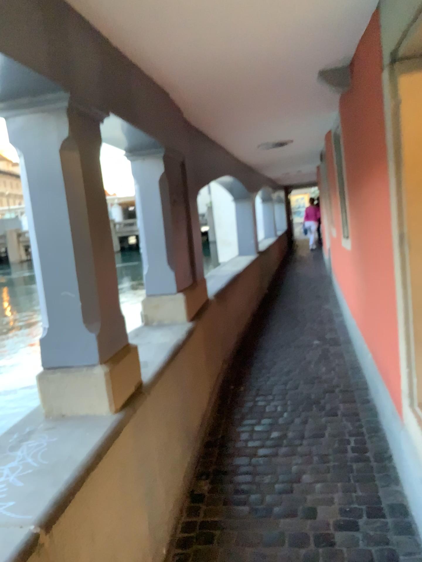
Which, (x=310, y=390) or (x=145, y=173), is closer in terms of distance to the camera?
(x=145, y=173)

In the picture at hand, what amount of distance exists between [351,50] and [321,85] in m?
0.50

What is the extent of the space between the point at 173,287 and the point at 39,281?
1.54 metres

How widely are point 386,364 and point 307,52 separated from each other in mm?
1564

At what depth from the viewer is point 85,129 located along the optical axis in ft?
5.66

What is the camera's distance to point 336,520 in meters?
2.04

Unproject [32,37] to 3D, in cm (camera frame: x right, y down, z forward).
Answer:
(-50, -67, 134)

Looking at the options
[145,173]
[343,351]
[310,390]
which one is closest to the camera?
[145,173]

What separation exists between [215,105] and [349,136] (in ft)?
3.16

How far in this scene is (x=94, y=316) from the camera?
1.74 meters

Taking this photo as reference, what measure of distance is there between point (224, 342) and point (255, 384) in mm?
583

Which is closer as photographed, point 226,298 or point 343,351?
point 343,351

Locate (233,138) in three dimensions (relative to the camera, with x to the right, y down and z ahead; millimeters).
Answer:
(215, -1282, 4441)

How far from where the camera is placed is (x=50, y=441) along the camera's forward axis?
154cm

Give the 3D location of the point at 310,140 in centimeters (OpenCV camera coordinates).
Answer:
(100, -135, 475)

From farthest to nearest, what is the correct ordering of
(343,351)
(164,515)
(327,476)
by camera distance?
(343,351) → (327,476) → (164,515)

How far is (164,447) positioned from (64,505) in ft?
3.13

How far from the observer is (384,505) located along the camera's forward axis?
6.85 feet

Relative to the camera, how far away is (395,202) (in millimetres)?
1872

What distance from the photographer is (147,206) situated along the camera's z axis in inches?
118

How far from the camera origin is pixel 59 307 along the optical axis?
1.73m

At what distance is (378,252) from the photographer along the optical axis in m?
2.33

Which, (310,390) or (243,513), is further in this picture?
(310,390)
